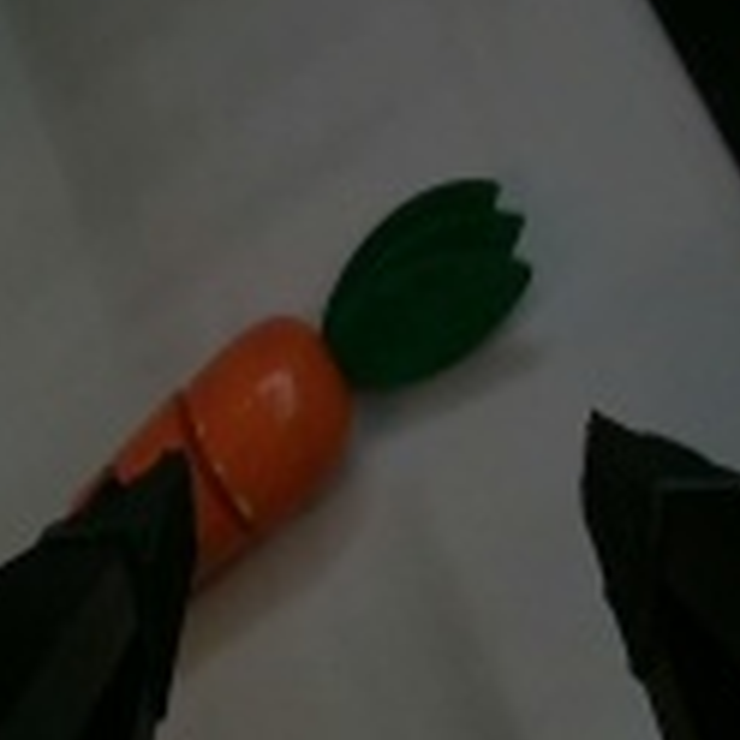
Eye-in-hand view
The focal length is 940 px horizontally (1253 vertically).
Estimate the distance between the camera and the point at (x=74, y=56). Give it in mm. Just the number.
332
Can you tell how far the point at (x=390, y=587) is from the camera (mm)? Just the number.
269
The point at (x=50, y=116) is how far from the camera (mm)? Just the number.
329
